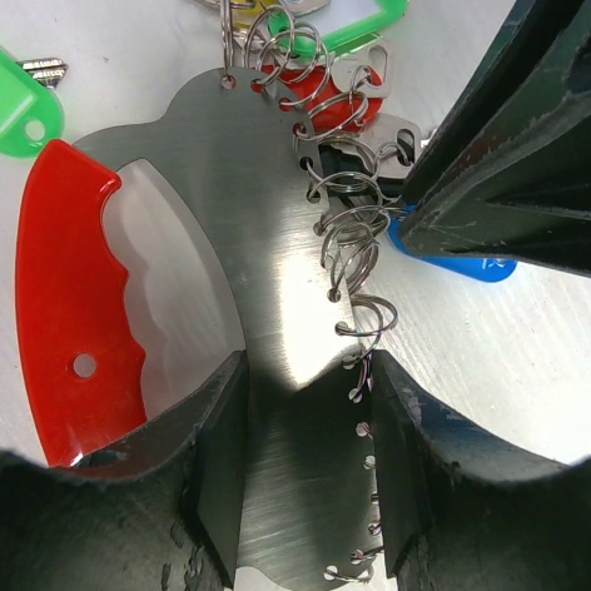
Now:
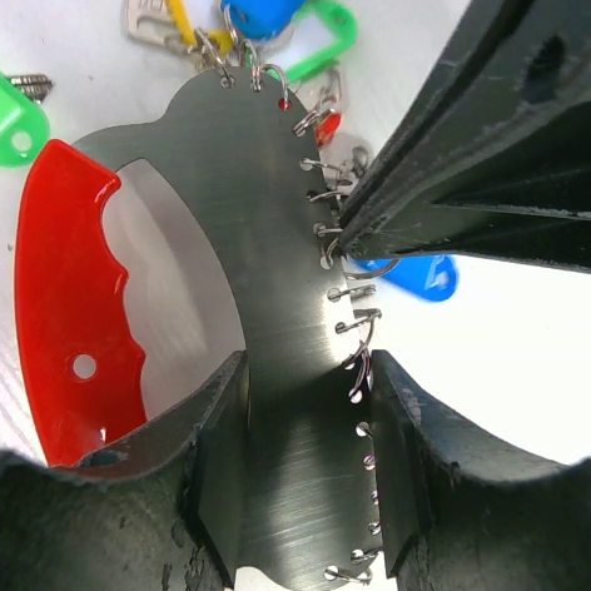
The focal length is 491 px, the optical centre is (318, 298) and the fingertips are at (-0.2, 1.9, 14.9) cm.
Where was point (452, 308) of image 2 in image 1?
[510, 292]
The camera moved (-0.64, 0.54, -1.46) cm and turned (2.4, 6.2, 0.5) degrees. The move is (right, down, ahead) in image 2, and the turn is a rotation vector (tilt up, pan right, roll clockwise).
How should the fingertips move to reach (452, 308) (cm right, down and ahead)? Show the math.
In image 1: (510, 292)
Lens distortion: small
With the camera's turn undone = (510, 292) rotated by (-2.4, -6.2, -0.5) degrees = (451, 311)
Shift in y = 311 - 308 = 3 px, too small to triangulate
Depth: about 19.1 cm
Right of the camera = (x - centre x) * depth / focal length = (452 - 318) * 19.1 / 491 = 5.2 cm
Down from the camera = (y - centre y) * depth / focal length = (308 - 298) * 19.1 / 491 = 0.4 cm
From the fingertips = (right, down, depth) - fingertips = (5.2, 0.4, 19.1) - (-0.2, 1.9, 14.9) = (5.4, -1.5, 4.2) cm
Between the fingers? no
